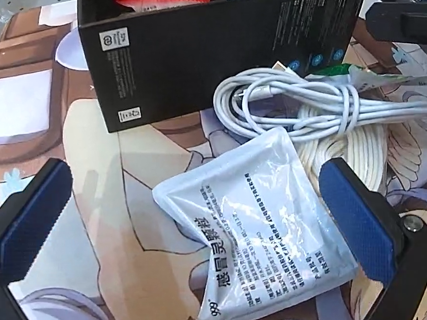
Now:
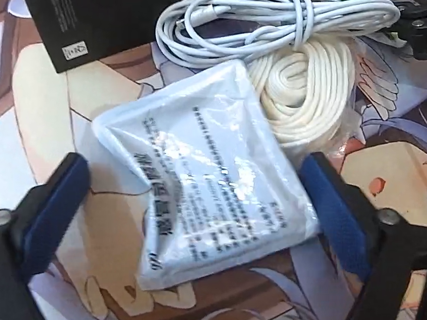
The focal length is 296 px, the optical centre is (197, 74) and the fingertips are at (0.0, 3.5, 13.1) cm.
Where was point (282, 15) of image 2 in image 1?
[331, 105]
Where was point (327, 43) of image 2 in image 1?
[366, 128]
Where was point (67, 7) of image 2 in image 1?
[127, 76]
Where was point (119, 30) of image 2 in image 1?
[172, 99]
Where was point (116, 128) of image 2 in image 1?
[176, 196]
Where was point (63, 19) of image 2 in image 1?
[123, 87]
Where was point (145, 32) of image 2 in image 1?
[196, 101]
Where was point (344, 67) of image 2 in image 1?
[379, 150]
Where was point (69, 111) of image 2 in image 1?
[121, 172]
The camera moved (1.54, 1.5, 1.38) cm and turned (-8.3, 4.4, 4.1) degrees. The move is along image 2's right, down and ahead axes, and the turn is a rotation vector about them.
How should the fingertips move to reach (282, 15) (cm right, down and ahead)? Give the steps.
Match in image 1: (331, 105)
Lens distortion: too large to triangulate
Estimated depth ≈ 12.9 cm
Right of the camera ≈ 3.9 cm
Down from the camera ≈ -2.7 cm
Offset = (right, down, depth) − fingertips = (3.9, -2.7, 12.9) − (0.0, 3.5, 13.1) = (3.9, -6.2, -0.2) cm
Would closing now pinch that exact spot? no
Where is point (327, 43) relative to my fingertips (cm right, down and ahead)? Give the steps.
Match in image 1: (366, 128)
Lens distortion: too large to triangulate
Estimated depth ≈ 13.5 cm
Right of the camera ≈ 6.4 cm
Down from the camera ≈ -1.5 cm
Offset = (right, down, depth) − fingertips = (6.4, -1.5, 13.5) − (0.0, 3.5, 13.1) = (6.4, -5.0, 0.4) cm
Would closing now pinch that exact spot? no
